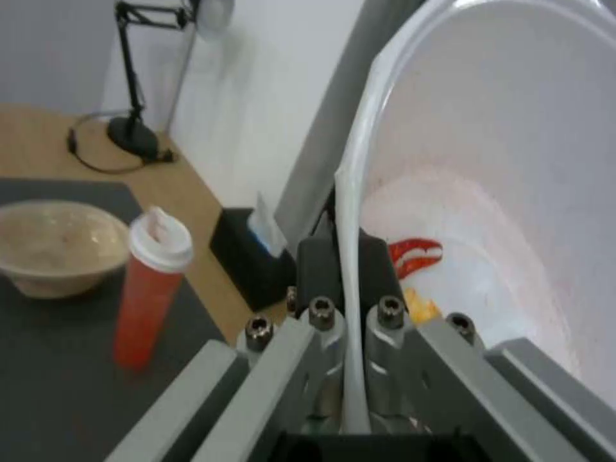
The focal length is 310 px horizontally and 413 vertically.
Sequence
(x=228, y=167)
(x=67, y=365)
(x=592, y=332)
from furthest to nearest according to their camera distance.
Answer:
(x=228, y=167), (x=67, y=365), (x=592, y=332)

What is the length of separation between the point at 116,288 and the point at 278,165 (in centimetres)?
46.1

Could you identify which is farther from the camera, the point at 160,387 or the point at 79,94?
the point at 79,94

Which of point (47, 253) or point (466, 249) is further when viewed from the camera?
point (47, 253)

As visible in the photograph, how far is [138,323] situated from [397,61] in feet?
1.555

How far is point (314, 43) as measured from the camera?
0.800 m

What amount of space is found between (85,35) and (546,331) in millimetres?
1490

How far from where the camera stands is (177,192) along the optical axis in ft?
3.023

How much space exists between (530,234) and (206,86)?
3.335 ft

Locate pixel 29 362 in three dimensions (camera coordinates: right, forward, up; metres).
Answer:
(-0.406, 0.450, -0.146)

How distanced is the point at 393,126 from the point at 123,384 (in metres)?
0.525

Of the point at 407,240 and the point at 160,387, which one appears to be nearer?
the point at 407,240

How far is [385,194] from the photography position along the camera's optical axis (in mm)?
193

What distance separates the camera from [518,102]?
0.180 meters

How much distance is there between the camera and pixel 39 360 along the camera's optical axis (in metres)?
0.457

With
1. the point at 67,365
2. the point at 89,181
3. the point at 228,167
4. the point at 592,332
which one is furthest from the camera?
the point at 228,167

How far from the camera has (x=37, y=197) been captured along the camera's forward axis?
636mm

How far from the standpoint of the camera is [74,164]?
757 mm

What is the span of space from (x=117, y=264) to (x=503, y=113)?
1.931 ft

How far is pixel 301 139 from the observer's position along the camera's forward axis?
83.9cm

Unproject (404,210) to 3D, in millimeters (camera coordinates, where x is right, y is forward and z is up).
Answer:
(60, 197, 9)

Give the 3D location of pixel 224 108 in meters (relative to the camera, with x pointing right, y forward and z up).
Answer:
(-0.266, 0.985, 0.287)

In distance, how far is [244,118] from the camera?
94.5 centimetres
